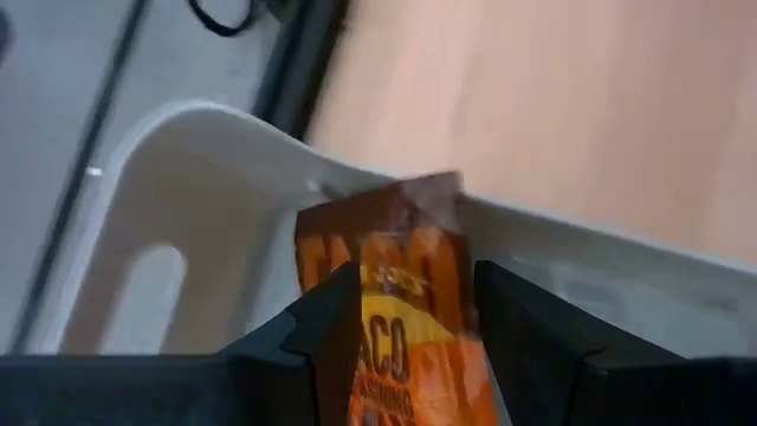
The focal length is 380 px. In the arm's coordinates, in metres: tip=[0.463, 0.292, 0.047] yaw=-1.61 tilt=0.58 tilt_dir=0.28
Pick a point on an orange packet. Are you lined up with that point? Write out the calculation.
Orange packet: at (408, 320)
Spot straight below the gripper: (417, 283)
Gap right in the picture ≈ -0.002 m
Gap up in the picture ≈ -0.010 m
Picture right, in the arm's axes = (cos(yaw), sin(yaw)) = (cos(-1.61), sin(-1.61)) = (-0.039, -0.999)
Picture up, in the arm's axes = (-sin(yaw), cos(yaw)) = (0.999, -0.039)
Move = gap right * picture right + gap up * picture up = -0.002 * (-0.039, -0.999) + (-0.010) * (0.999, -0.039) = (-0.010, 0.002) m
Goal = tip + move = (0.463, 0.292) + (-0.010, 0.002) = (0.453, 0.294) m
Length of the move = sqrt((-0.010)^2 + 0.002^2) = 0.010 m
Lined up (within 0.02 m)? 0.010 < 0.02, so yes
